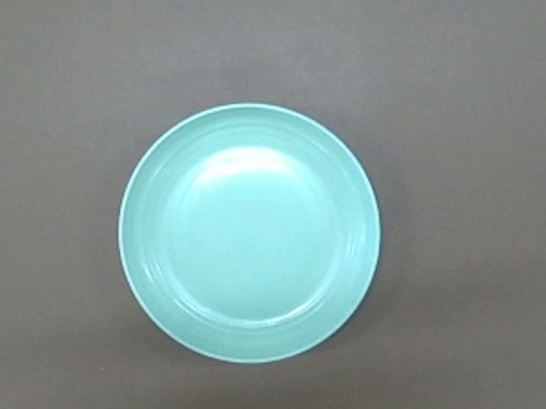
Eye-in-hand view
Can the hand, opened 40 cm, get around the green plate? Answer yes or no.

yes

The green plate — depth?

54.3 cm

